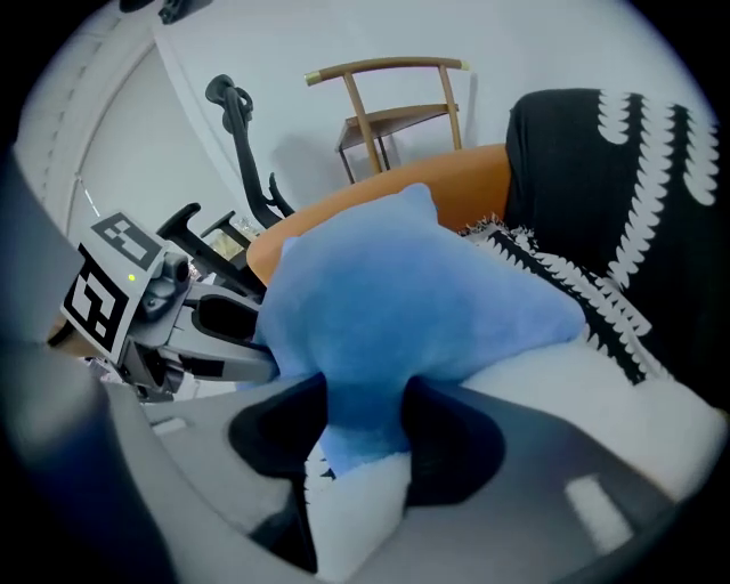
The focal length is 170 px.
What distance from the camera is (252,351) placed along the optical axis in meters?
0.118

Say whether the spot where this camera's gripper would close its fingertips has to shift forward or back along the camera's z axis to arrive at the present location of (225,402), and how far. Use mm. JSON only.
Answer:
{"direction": "back", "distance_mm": 65}

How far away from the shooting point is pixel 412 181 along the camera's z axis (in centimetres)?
24.4

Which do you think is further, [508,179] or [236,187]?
[236,187]

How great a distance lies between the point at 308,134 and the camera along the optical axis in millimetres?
738

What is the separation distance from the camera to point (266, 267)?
289mm

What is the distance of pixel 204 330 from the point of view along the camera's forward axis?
0.106 metres

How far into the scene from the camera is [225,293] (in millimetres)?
154

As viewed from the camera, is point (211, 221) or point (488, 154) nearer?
point (488, 154)

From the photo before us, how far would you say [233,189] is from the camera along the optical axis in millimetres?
838

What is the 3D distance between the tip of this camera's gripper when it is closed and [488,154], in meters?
0.397

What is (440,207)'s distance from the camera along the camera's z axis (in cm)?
26.5

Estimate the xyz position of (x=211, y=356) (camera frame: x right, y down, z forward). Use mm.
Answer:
(-103, 44, 92)

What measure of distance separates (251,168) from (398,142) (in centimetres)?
72.3

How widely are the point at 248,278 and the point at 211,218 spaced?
3.543ft

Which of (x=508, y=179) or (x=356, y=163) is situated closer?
(x=508, y=179)

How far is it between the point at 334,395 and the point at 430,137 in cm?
84.6

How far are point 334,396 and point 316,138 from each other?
3.779ft

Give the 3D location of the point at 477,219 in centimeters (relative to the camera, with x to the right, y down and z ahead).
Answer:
(21.4, -13.6, 27.9)

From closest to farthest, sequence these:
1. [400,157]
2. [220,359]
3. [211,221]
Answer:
[220,359] → [400,157] → [211,221]

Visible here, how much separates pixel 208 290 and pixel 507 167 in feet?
1.570

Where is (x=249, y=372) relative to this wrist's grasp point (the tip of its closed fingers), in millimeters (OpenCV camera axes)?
(-79, 8, 4)

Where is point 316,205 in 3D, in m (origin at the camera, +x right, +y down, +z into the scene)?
(-0.080, -0.146, 0.273)

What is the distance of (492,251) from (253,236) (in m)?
1.390

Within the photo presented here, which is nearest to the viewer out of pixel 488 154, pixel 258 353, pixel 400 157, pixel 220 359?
pixel 220 359

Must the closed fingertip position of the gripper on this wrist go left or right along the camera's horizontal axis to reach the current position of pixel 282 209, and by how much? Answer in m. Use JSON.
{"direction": "left", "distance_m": 0.317}

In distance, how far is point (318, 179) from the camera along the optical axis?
90.4cm
